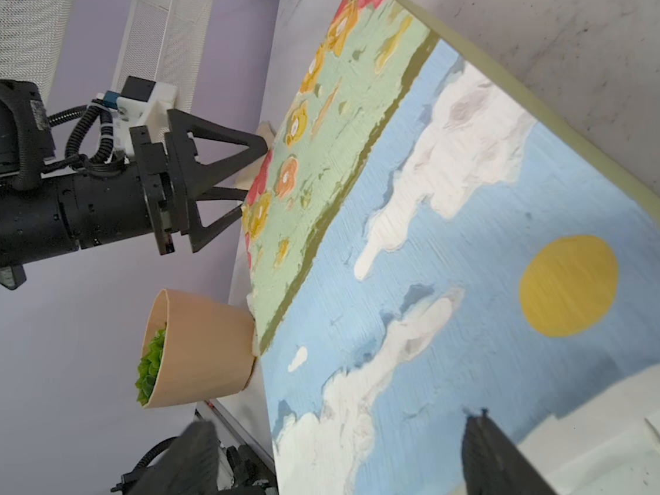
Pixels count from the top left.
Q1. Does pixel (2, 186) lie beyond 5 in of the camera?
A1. yes

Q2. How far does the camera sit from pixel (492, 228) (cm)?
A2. 13.5 cm

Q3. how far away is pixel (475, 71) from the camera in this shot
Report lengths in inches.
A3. 6.0 in

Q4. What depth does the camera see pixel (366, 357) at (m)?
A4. 0.177 m

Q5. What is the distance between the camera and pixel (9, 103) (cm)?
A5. 26.6 cm

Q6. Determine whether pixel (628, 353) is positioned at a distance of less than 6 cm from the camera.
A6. no

